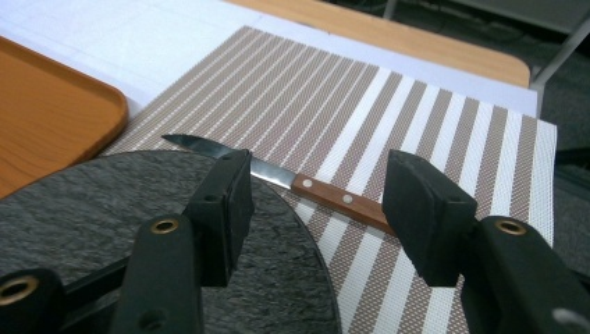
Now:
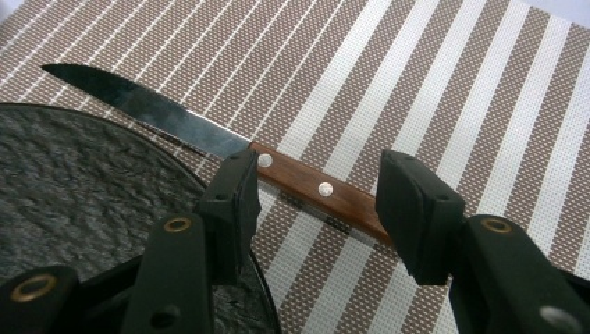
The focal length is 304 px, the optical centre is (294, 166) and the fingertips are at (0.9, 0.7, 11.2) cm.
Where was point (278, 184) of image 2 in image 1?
[317, 197]
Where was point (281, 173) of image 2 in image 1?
[318, 190]
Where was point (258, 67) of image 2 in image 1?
[301, 127]
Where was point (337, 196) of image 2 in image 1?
[356, 202]
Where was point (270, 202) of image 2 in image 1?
[311, 212]
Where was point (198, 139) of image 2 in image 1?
[263, 175]
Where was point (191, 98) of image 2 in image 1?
[257, 149]
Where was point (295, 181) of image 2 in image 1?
[327, 195]
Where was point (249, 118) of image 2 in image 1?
[296, 160]
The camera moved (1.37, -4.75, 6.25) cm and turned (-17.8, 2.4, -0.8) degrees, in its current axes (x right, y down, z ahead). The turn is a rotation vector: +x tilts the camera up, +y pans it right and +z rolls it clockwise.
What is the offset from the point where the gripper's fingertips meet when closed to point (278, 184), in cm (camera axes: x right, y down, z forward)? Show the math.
In image 1: (317, 197)
Lens distortion: small
Without the rotation = (317, 197) rotated by (17.8, -2.4, 0.8) degrees = (305, 102)
Parallax in y = 102 - 184 = -82 px
Pixels from centre = 102 - 166 = -64 px
Depth = (focal length × move down - pixels from centre × move ahead) / parallax = (304 × (-4.75) - (-64) × 6.25) / (-82) = (-1444 - (-400)) / (-82) = -1044 / (-82) = 12.7 cm
Right of the camera = (x - centre x) × depth / focal length = (278 - 294) × 12.7 / 304 = -0.7 cm
Down from the camera = (y - centre y) × depth / focal length = (184 - 166) × 12.7 / 304 = 0.8 cm
Offset = (right, down, depth) - fingertips = (-0.7, 0.8, 12.7) - (0.9, 0.7, 11.2) = (-1.6, 0.1, 1.5) cm
Between the fingers? maybe
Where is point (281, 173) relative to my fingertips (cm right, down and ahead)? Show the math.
In image 1: (318, 190)
Lens distortion: small
Without the rotation = (318, 190) rotated by (17.8, -2.4, 0.8) degrees = (306, 95)
Parallax in y = 95 - 173 = -78 px
Pixels from centre = 95 - 166 = -71 px
Depth = (focal length × move down - pixels from centre × move ahead) / parallax = (304 × (-4.75) - (-71) × 6.25) / (-78) = (-1444 - (-443.75)) / (-78) = -1000.25 / (-78) = 12.8 cm
Right of the camera = (x - centre x) × depth / focal length = (281 - 294) × 12.8 / 304 = -0.5 cm
Down from the camera = (y - centre y) × depth / focal length = (173 - 166) × 12.8 / 304 = 0.3 cm
Offset = (right, down, depth) - fingertips = (-0.5, 0.3, 12.8) - (0.9, 0.7, 11.2) = (-1.4, -0.4, 1.6) cm
Between the fingers? no
